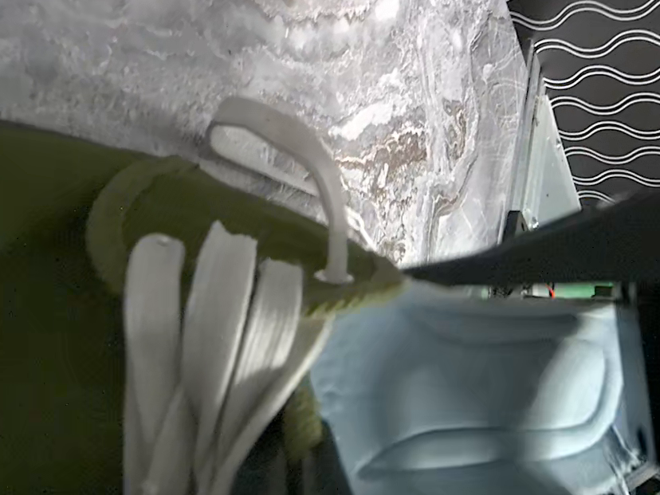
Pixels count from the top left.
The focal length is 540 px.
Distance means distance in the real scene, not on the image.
### Measure the spot at (x=211, y=45) to the spot at (x=596, y=99), straight line.
21.8 inches

### Along the viewing direction, how far away is the spot at (x=485, y=210)?
17.1 inches

### Could you check if the spot at (x=508, y=186) is closer to the camera than 12 inches? True or false?
false

### From the camera, how far is the spot at (x=596, y=99)?
24.0 inches

### Estimate how far from the lens the spot at (x=536, y=243) is.
5.8 inches

